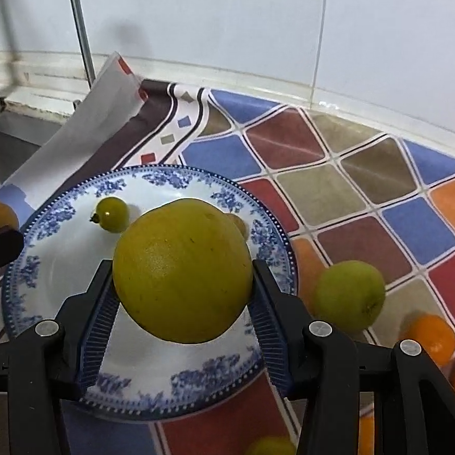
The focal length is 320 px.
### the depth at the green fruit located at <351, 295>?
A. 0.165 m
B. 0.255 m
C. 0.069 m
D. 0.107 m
A

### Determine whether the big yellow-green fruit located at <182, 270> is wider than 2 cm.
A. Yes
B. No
A

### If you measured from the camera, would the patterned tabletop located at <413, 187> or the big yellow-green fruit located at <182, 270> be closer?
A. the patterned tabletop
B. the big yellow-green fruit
B

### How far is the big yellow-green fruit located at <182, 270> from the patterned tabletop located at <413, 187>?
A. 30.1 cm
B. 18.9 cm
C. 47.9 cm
A

